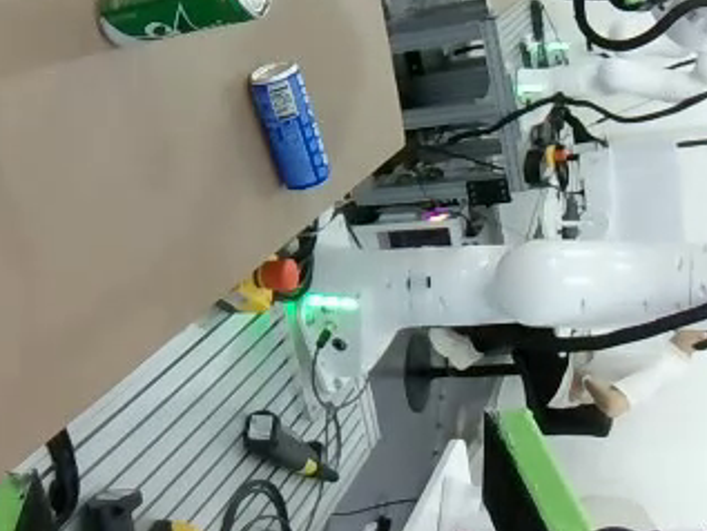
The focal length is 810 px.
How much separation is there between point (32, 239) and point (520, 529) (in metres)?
0.483

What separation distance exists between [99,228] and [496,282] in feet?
1.902

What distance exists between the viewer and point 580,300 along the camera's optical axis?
3.227 ft

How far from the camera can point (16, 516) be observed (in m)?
0.113

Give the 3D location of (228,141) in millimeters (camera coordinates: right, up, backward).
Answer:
(-121, 120, -775)

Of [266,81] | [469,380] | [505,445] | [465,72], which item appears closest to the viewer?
[505,445]

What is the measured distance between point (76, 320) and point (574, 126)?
2.948 m

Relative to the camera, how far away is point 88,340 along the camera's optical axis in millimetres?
585

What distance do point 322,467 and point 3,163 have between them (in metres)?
0.766

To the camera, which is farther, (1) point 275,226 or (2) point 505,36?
(2) point 505,36

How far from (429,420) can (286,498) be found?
9.698 ft

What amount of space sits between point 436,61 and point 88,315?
2815 millimetres

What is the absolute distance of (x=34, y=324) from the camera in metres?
0.532

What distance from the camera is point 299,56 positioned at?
0.923 meters

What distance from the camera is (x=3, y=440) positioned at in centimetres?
50.0

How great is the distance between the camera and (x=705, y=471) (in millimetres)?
3479

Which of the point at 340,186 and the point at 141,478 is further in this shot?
the point at 340,186

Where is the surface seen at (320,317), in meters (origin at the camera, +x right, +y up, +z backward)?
(-0.045, -0.073, -1.126)

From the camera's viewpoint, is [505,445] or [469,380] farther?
[469,380]

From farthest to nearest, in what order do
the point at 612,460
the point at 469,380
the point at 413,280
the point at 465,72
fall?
the point at 469,380 > the point at 612,460 > the point at 465,72 > the point at 413,280

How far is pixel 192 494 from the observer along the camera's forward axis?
35.62 inches

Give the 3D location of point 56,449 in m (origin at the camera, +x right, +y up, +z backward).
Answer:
(-0.271, -0.175, -0.705)

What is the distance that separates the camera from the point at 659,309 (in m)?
0.975
